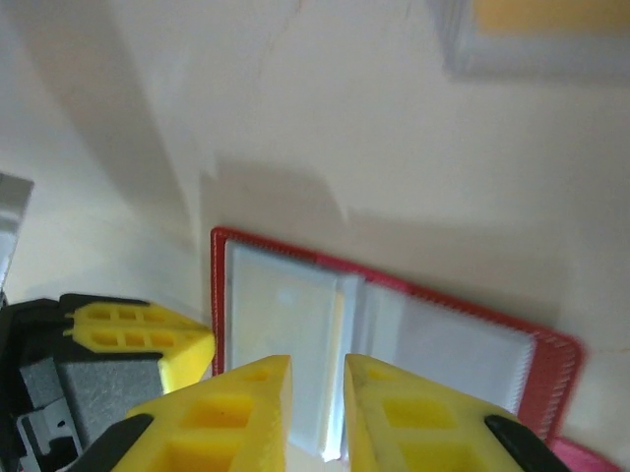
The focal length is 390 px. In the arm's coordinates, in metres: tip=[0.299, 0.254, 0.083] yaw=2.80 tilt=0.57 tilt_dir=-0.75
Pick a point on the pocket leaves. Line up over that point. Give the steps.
Pocket leaves: pixel (285, 315)
Where the gripper would land: (400, 291)
Offset right in the image ≈ -0.050 m
Offset up in the image ≈ -0.020 m
Image right, in the arm's axes = (cos(yaw), sin(yaw)) = (cos(2.80), sin(2.80)) = (-0.942, 0.335)
Image up, in the arm's axes = (-sin(yaw), cos(yaw)) = (-0.335, -0.942)
Move = offset right · image right + offset up · image up = -0.050 · (-0.942, 0.335) + (-0.020) · (-0.335, -0.942) = (0.054, 0.002) m
New position = tip + move = (0.299, 0.254) + (0.054, 0.002) = (0.353, 0.256) m
Distance to move = √(0.054² + 0.002²) = 0.054 m
Lined up to begin with (within 0.02 m)? 0.054 ≥ 0.02, so no
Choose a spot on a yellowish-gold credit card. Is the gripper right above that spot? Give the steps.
Yellowish-gold credit card: pixel (536, 25)
Where the gripper would land: (400, 291)
Offset right in the image ≈ 0.034 m
Offset up in the image ≈ 0.087 m
Image right, in the arm's axes = (cos(yaw), sin(yaw)) = (cos(2.80), sin(2.80)) = (-0.942, 0.335)
Image up, in the arm's axes = (-sin(yaw), cos(yaw)) = (-0.335, -0.942)
Move = offset right · image right + offset up · image up = 0.034 · (-0.942, 0.335) + 0.087 · (-0.335, -0.942) = (-0.061, -0.071) m
New position = tip + move = (0.299, 0.254) + (-0.061, -0.071) = (0.238, 0.183) m
Distance to move = √((-0.061)² + (-0.071)²) = 0.094 m
Lined up (within 0.02 m)? 0.094 ≥ 0.02, so no
